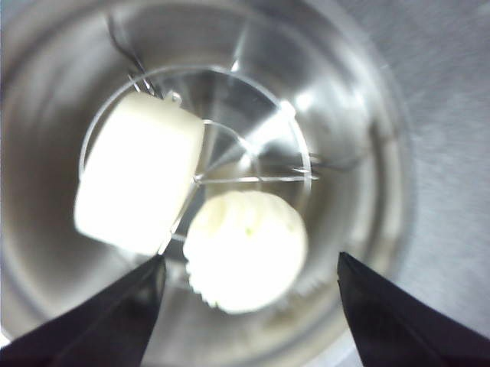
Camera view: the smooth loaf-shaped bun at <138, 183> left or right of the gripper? Left, judging by the image.
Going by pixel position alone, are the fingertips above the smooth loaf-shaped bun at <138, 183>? No.
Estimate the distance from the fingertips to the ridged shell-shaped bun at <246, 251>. roughly 0.014 m
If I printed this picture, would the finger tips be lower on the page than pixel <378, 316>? No.
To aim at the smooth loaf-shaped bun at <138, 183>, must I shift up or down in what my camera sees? Shift up, then it points at the smooth loaf-shaped bun at <138, 183>.
